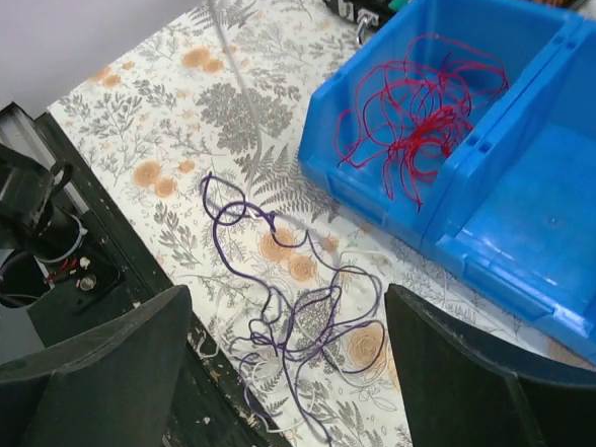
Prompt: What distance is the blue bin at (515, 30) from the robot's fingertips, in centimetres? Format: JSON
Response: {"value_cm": 39.8}

